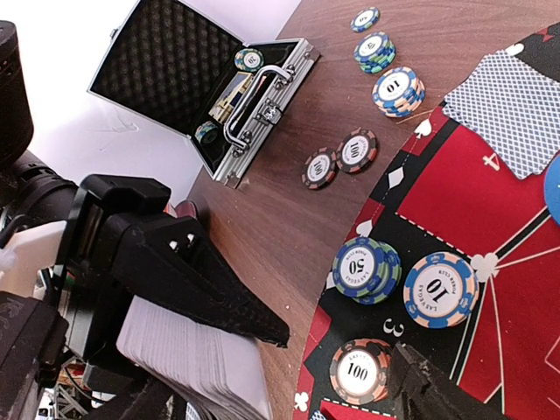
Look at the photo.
Point (277, 241) nearer to the lens than point (318, 396)? Return a boolean. -> False
The mat seen at (490, 220) nearer to the lens than point (58, 216)? Return a boolean. -> False
Point (63, 346) nearer to the lens than point (248, 250)? Return a boolean. -> True
Point (124, 395) nearer to the lens than point (139, 59)? Return a boolean. -> True
